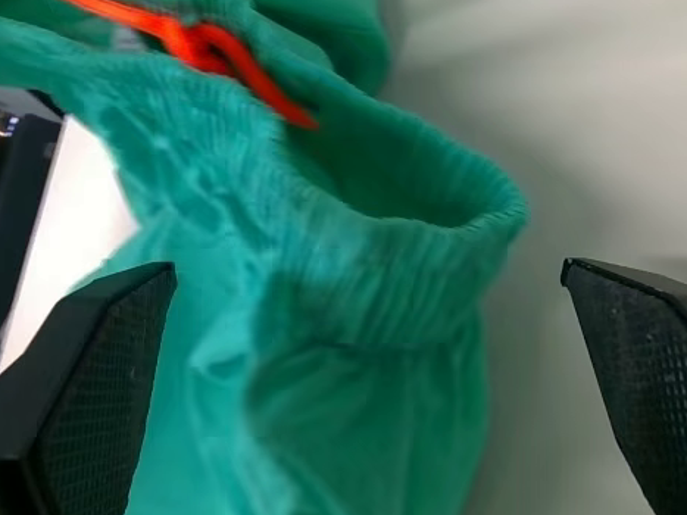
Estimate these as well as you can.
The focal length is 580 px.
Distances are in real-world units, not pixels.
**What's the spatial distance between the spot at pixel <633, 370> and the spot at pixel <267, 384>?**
My estimate is 57 mm.

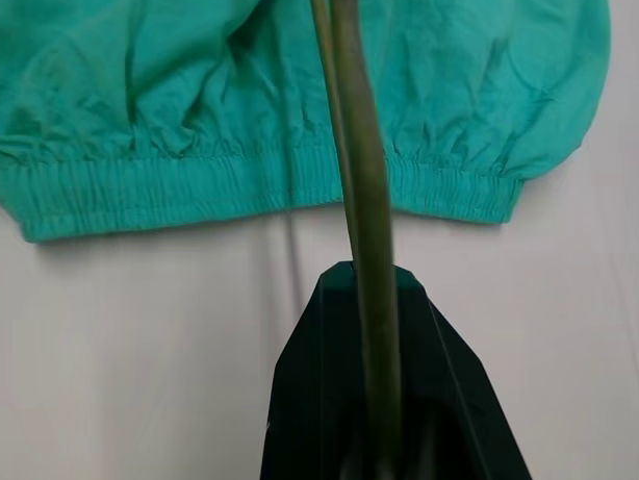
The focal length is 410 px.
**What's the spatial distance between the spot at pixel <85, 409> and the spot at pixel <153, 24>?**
My estimate is 139 mm.

